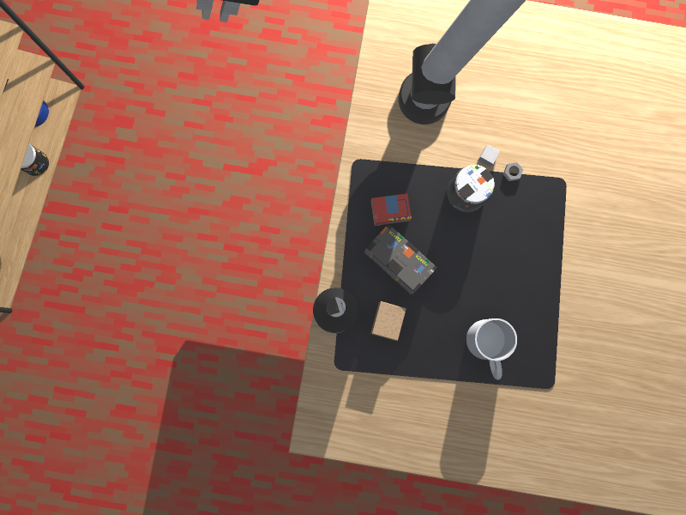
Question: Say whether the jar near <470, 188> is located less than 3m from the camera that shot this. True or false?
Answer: true

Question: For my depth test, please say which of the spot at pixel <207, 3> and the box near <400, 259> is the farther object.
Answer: the box near <400, 259>

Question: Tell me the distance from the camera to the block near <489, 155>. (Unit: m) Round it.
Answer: about 1.5m

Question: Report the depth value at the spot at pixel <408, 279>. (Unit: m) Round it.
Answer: about 1.4m

